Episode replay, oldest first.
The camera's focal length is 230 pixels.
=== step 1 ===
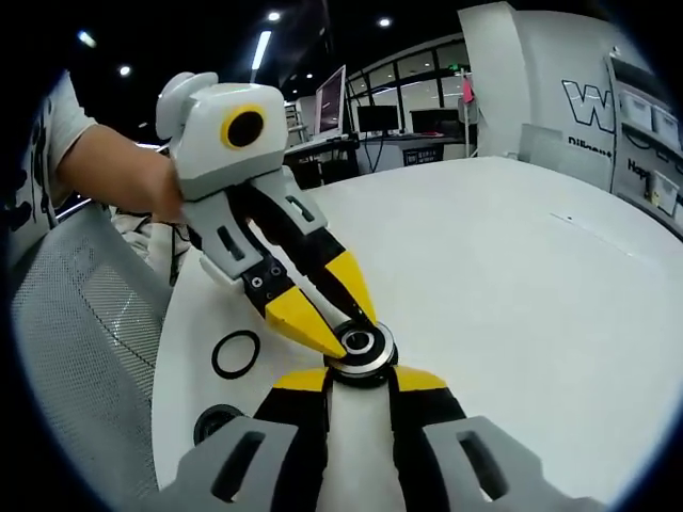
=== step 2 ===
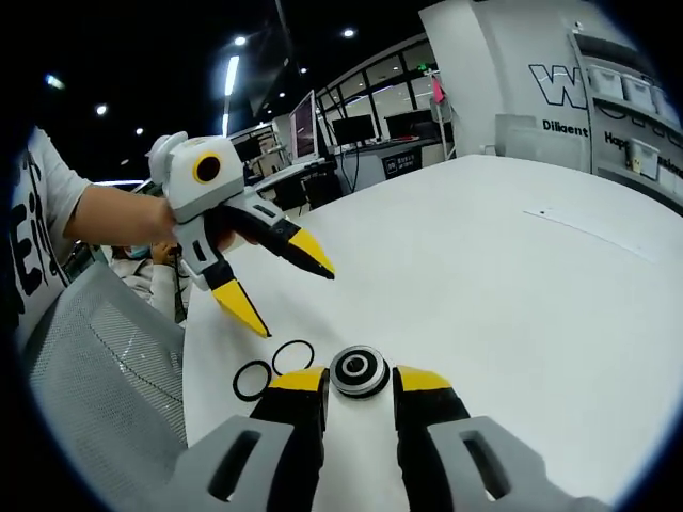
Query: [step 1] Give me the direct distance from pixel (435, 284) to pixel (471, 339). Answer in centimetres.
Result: 6.4 cm
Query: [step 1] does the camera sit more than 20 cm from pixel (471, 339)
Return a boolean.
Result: false
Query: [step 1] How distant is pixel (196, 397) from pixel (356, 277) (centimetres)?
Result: 14.8 cm
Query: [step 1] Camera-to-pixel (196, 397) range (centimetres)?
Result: 11.3 cm
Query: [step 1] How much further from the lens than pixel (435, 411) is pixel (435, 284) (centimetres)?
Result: 12.0 cm
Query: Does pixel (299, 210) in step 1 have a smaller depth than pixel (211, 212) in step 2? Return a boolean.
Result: true
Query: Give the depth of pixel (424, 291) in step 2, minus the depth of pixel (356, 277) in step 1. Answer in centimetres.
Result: 8.9 cm
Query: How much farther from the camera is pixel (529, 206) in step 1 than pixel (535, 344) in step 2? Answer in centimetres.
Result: 16.8 cm
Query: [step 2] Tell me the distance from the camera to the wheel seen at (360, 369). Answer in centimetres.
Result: 15.0 cm
